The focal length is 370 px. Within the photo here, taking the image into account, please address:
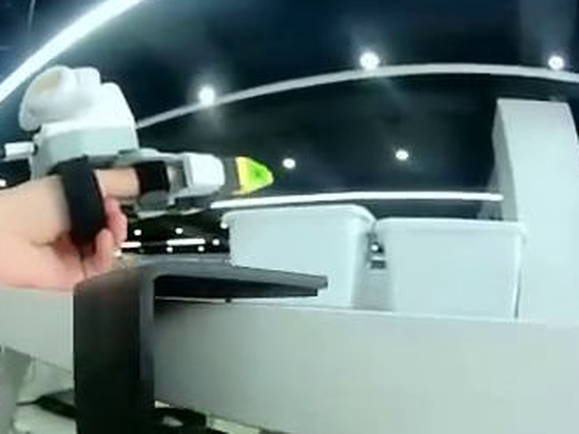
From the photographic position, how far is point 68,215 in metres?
0.182

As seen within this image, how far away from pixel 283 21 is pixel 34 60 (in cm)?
199.7

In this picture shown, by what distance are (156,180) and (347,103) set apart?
11.810 ft

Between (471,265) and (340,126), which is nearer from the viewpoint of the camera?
(471,265)

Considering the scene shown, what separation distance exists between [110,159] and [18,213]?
73mm

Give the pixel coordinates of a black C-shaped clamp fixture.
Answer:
(117,375)

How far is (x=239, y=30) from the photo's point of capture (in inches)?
107.26

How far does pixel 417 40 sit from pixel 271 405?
314.0 cm

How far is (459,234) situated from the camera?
0.832 meters

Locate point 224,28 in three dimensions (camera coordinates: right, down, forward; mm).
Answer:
(-425, -1552, 2695)

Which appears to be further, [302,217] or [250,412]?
[302,217]

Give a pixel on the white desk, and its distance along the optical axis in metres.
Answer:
[443,384], 0.053 metres

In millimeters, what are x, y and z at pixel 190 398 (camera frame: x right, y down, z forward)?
(-20, 38, 70)

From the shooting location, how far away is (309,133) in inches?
163.24

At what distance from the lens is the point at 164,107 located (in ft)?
12.229

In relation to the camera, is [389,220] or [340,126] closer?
[389,220]

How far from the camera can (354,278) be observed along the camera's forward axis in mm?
948

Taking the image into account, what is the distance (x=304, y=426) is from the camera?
0.198 feet

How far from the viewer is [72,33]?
7.043 feet
